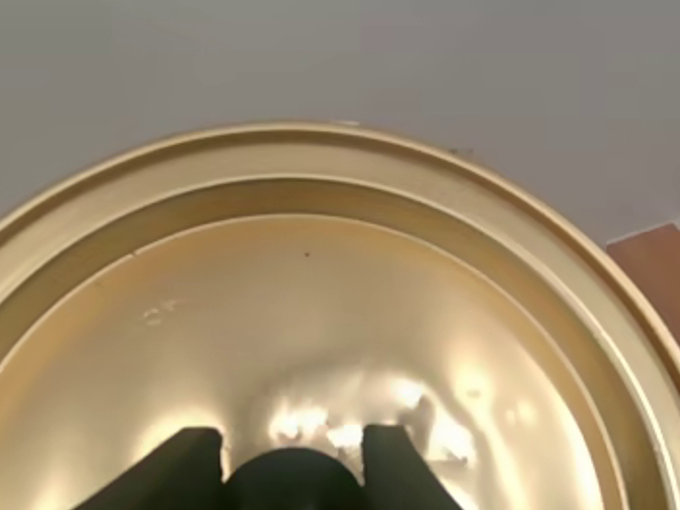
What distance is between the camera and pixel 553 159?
43.4 centimetres

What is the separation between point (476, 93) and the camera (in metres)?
0.352

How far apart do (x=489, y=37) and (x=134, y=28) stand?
0.504 ft

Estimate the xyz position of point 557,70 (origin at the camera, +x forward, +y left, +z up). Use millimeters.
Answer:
(362, -106, 90)

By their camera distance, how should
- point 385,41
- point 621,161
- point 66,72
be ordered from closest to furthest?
point 66,72 < point 385,41 < point 621,161

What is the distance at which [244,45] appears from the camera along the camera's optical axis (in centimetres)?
27.1

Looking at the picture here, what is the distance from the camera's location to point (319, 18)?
275 mm

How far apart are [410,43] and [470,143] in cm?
9.1

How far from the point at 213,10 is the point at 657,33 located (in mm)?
238

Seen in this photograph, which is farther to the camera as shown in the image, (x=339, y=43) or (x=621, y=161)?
(x=621, y=161)

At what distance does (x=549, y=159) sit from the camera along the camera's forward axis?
0.431 m

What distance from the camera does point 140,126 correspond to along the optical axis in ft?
0.924

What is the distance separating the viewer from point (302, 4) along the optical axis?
0.266 m

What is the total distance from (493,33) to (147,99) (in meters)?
0.148

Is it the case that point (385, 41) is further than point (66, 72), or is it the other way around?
point (385, 41)

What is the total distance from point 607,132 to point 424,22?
0.184m

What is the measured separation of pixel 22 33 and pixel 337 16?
0.108 metres

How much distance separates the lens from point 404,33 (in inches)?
11.78

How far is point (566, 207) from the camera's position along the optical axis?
19.29 inches

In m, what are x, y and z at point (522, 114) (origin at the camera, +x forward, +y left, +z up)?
(0.382, -0.093, 0.072)

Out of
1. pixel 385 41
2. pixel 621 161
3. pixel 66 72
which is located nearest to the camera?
pixel 66 72

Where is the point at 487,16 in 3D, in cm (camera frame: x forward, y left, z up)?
(31.2, -6.2, 10.0)
